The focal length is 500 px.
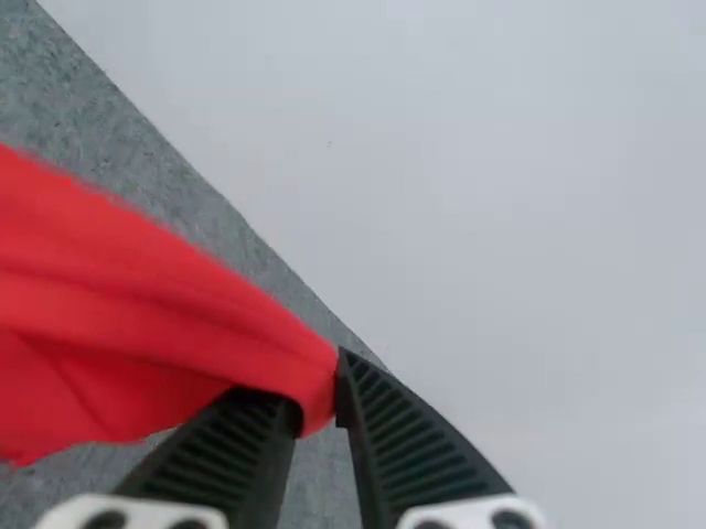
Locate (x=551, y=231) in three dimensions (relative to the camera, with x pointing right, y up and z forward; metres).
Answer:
(0.164, 0.023, 0.406)

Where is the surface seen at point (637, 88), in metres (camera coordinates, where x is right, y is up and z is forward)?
(0.186, 0.111, 0.323)

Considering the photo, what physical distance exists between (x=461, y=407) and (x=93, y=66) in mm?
527

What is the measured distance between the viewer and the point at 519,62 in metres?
0.331

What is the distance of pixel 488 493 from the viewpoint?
0.263 ft

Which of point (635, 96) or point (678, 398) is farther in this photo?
point (678, 398)

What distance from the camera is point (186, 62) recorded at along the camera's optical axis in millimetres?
388

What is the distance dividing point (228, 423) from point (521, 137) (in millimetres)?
325

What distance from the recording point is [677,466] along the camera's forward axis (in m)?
0.452

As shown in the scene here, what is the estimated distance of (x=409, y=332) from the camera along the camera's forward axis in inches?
21.42

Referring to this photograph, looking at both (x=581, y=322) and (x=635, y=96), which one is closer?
(x=635, y=96)

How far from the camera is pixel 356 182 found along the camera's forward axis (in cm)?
42.3

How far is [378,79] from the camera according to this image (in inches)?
14.10

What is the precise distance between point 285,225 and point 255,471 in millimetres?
403

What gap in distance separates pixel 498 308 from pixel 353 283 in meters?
0.144

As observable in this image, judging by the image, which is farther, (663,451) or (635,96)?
(663,451)

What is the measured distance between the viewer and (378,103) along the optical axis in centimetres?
36.9

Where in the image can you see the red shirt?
[143,330]
